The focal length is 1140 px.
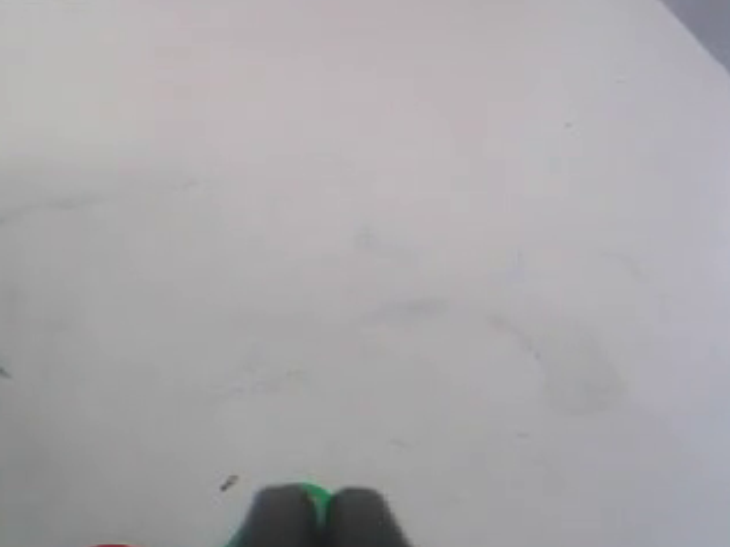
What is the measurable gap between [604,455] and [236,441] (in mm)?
124

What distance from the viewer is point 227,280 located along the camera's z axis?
47.3 centimetres

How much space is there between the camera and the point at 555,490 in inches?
14.71

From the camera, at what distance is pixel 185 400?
0.412m

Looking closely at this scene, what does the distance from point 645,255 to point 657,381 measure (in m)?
0.082

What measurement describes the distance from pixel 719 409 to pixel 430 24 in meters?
0.355

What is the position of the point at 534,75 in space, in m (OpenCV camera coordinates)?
(0.092, -0.108, 0.628)

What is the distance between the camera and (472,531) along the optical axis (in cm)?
35.9

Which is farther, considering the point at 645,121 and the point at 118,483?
the point at 645,121

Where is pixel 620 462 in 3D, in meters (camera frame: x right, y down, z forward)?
(0.084, 0.063, 0.384)

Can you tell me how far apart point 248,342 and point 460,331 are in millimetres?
83

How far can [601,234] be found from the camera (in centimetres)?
49.7

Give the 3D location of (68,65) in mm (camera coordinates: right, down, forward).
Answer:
(-172, -120, 651)

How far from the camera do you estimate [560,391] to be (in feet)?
1.358

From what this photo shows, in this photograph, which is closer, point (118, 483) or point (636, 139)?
point (118, 483)

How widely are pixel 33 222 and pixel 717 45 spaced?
60.3 centimetres

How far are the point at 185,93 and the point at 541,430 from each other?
0.313 metres

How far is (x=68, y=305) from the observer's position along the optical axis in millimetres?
460

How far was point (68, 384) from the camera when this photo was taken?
16.52 inches

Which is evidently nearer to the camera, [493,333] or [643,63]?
[493,333]

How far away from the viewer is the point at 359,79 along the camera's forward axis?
62.8 cm
